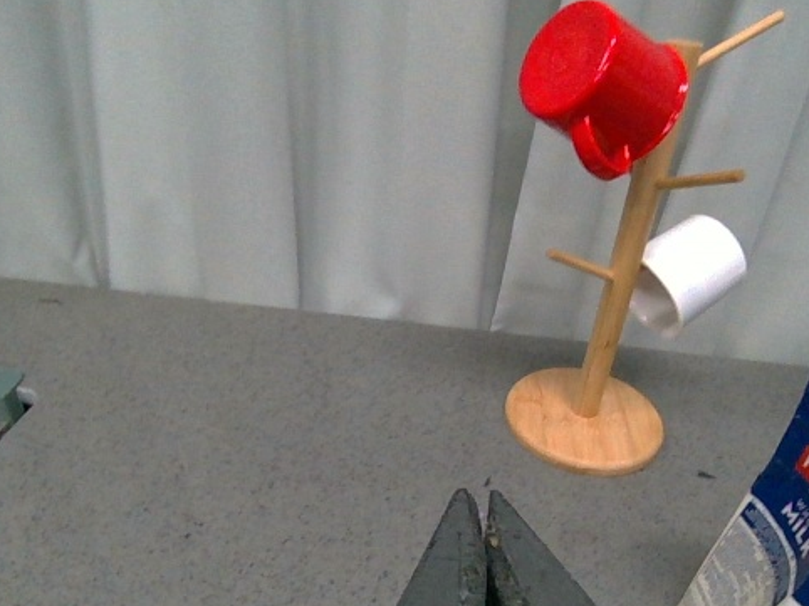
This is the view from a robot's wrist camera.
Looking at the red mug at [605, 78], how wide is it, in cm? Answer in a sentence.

The red mug at [605, 78] measures 9.4 cm across.

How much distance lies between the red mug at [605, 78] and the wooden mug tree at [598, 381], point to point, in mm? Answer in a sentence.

The segment joining the red mug at [605, 78] and the wooden mug tree at [598, 381] has a length of 248 mm.

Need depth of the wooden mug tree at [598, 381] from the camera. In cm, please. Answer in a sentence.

The z-distance from the camera to the wooden mug tree at [598, 381] is 53.5 cm.

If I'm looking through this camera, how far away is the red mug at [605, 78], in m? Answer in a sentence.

The range from the camera to the red mug at [605, 78] is 0.349 m.

